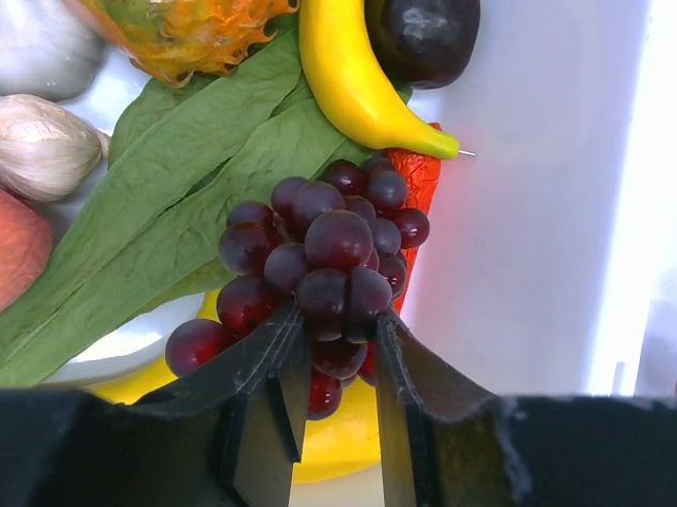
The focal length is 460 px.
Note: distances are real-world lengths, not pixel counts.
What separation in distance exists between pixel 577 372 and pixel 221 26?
0.624 ft

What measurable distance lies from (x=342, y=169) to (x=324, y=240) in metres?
0.072

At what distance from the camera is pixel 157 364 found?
24.5 cm

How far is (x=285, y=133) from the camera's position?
0.221 meters

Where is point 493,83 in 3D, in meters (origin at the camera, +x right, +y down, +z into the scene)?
(0.078, -0.085, 0.227)

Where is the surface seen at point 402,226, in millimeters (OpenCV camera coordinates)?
(28, -12, 200)

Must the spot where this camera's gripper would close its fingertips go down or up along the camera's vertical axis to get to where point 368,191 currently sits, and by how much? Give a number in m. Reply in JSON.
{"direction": "up", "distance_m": 0.045}

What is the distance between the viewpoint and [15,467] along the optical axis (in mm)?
31

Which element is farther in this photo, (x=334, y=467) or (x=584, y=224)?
(x=334, y=467)

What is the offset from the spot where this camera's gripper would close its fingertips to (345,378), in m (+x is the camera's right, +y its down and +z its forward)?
(0.001, 0.024, 0.005)

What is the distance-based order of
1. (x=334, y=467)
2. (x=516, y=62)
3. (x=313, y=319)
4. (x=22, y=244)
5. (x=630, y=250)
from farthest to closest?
(x=334, y=467) > (x=516, y=62) > (x=22, y=244) > (x=630, y=250) > (x=313, y=319)

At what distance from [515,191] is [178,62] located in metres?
0.155

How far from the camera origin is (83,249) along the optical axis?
8.01 inches

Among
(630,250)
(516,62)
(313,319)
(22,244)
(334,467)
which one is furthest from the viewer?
(334,467)

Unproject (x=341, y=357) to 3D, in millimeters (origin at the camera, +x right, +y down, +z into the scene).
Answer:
(1, 32, 143)

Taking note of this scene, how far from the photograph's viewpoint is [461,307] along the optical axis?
0.784 ft

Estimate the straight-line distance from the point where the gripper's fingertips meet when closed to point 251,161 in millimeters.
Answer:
96

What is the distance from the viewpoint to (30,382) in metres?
0.209

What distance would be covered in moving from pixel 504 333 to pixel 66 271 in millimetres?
198

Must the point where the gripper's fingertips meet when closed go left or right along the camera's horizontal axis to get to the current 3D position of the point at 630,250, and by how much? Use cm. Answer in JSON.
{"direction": "right", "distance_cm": 10.3}

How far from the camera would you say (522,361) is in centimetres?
19.5

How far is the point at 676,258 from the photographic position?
1.180 feet

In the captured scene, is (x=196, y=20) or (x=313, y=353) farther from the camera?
(x=196, y=20)

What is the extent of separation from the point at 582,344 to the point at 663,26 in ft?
0.374

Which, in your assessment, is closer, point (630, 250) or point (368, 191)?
point (630, 250)

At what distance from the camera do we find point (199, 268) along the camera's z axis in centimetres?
22.2

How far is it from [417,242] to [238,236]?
0.263ft
